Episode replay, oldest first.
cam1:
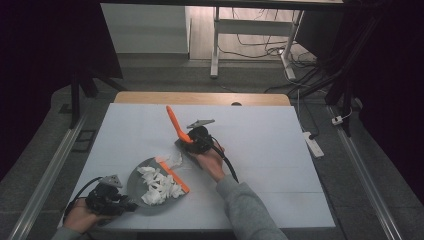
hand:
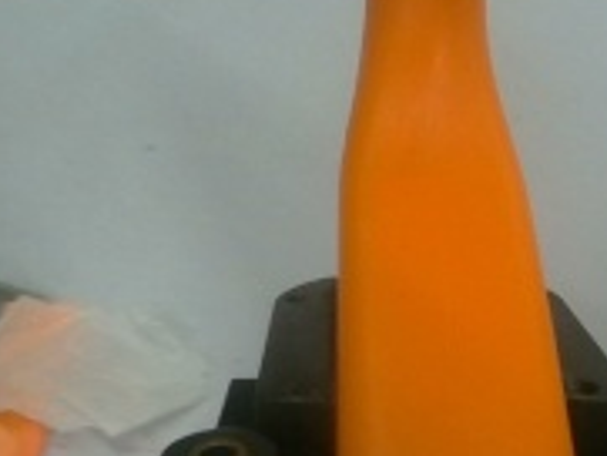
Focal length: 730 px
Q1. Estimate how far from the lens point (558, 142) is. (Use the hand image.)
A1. ~0.176 meters

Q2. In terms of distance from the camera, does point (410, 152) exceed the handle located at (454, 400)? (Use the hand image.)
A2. Yes

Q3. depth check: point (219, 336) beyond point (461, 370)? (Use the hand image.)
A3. Yes

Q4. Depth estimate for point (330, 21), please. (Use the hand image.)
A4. ~0.223 meters

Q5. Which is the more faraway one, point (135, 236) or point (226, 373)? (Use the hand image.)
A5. Point (135, 236)

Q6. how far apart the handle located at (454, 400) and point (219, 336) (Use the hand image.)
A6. ~0.099 meters

